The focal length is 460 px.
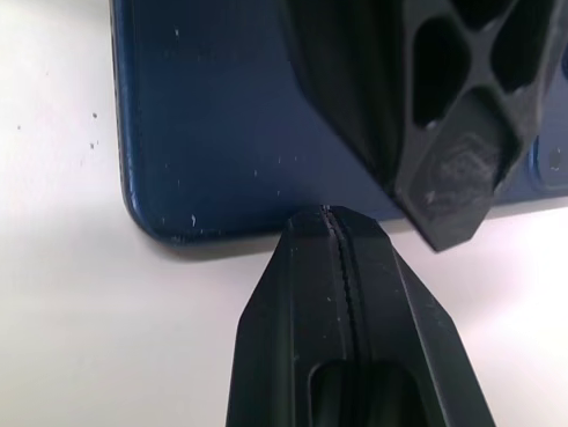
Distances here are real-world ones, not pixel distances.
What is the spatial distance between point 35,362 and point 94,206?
0.110 feet

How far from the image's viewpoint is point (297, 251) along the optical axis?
0.071 metres

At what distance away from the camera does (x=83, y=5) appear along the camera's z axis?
0.312 feet

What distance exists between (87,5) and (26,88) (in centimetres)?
2.2

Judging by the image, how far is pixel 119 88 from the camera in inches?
3.35

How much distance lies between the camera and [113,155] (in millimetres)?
99

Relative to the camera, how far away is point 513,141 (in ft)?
0.208

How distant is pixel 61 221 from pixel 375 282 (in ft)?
0.222

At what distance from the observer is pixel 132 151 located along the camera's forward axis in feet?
0.281

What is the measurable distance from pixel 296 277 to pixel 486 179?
1.25 inches

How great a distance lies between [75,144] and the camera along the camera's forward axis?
0.318ft

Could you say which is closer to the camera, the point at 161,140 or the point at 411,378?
the point at 411,378

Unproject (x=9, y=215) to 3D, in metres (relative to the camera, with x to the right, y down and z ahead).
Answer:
(-0.056, 0.000, 0.092)

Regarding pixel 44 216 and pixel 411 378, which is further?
pixel 44 216

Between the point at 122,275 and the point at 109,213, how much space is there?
0.014 meters

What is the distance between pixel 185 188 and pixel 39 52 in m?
0.043

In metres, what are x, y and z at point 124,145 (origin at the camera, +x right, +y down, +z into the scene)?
(-0.030, -0.013, 0.086)

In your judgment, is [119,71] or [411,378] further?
[119,71]

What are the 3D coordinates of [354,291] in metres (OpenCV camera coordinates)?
(0.010, 0.011, 0.065)

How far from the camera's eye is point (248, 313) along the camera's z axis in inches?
2.62

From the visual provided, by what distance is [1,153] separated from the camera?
0.301ft
